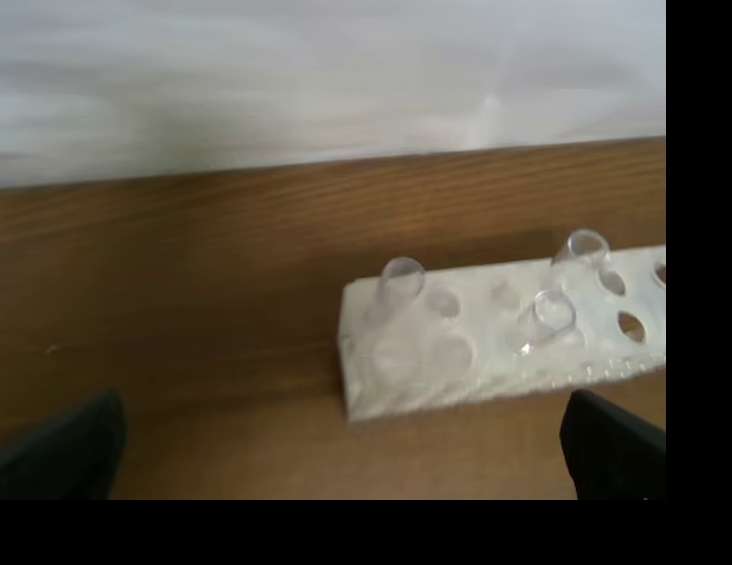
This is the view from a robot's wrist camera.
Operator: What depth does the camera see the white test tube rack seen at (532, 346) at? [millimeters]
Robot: Close to 208 millimeters.
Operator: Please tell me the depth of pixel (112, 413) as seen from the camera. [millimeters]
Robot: 94 millimeters.
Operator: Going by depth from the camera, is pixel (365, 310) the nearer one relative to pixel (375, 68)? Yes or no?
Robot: Yes.
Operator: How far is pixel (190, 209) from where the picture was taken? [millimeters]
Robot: Maybe 339 millimeters.
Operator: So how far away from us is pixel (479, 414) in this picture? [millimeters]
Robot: About 277 millimeters from the camera.
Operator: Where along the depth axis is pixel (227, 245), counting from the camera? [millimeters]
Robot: That's 325 millimeters.
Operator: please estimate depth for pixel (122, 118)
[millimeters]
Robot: Somewhere near 298 millimeters.
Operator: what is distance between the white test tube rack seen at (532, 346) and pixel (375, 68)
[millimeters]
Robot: About 191 millimeters.
